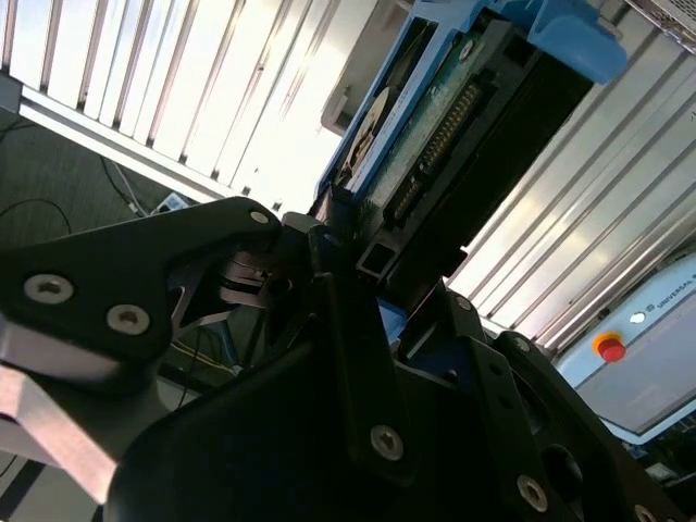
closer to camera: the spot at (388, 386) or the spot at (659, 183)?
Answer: The spot at (388, 386) is nearer the lens.
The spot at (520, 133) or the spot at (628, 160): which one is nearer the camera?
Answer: Pretty sure it's the spot at (520, 133).
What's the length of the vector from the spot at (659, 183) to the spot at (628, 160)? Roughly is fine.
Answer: 5 centimeters
